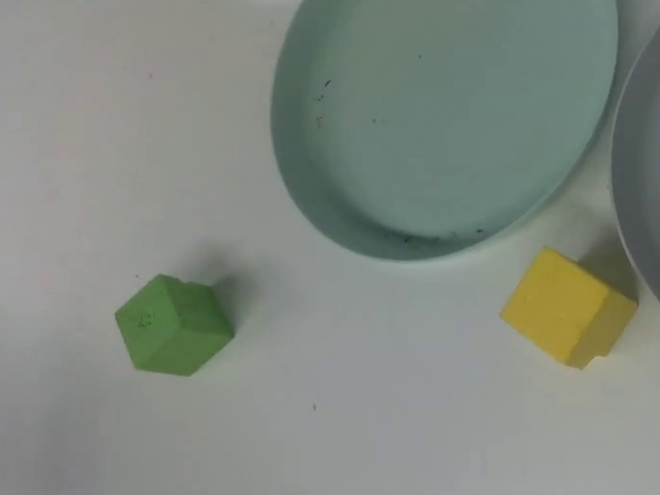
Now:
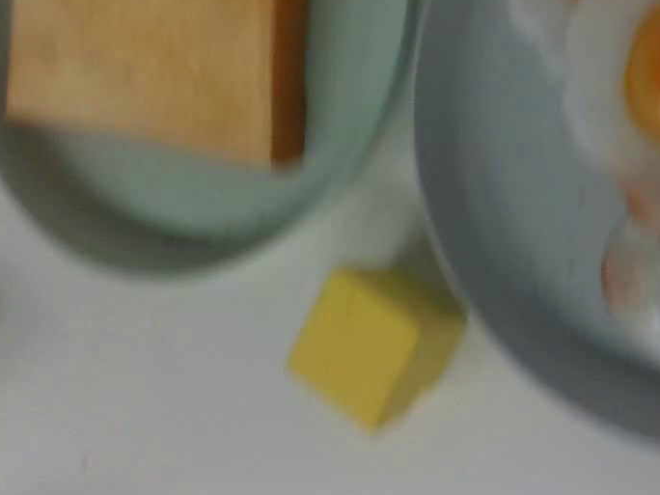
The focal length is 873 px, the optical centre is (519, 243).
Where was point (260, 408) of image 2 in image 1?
[461, 375]
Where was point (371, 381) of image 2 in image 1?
[567, 331]
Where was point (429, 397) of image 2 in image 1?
[601, 368]
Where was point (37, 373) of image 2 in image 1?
[283, 344]
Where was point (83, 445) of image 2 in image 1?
[312, 401]
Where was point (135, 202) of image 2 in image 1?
[384, 215]
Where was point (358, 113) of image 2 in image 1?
[566, 153]
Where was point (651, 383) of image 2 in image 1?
out of view
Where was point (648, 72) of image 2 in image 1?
out of view
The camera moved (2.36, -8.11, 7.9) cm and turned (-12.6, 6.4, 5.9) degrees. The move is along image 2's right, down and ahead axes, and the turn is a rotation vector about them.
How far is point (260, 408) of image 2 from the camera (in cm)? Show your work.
Same point in image 1: (461, 375)
Lens distortion: small
With the camera's turn undone = (461, 375) rotated by (12.6, -6.4, -5.9) degrees = (367, 193)
Parallax in y = 193 - 408 = -215 px
Pixels from centre = 193 - 243 = -50 px
Depth = (focal length × move down - pixels from centre × move ahead) / parallax = (873 × (-8.11) - (-50) × 7.9) / (-215) = (-7080.03 - (-395)) / (-215) = -6685.03 / (-215) = 31.1 cm
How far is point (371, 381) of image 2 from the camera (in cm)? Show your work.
Same point in image 1: (567, 331)
Lens distortion: small
With the camera's turn undone = (567, 331) rotated by (12.6, -6.4, -5.9) degrees = (468, 138)
Parallax in y = 138 - 381 = -243 px
Pixels from centre = 138 - 243 = -105 px
Depth = (focal length × move down - pixels from centre × move ahead) / parallax = (873 × (-8.11) - (-105) × 7.9) / (-243) = (-7080.03 - (-829.5)) / (-243) = -6250.53 / (-243) = 25.7 cm
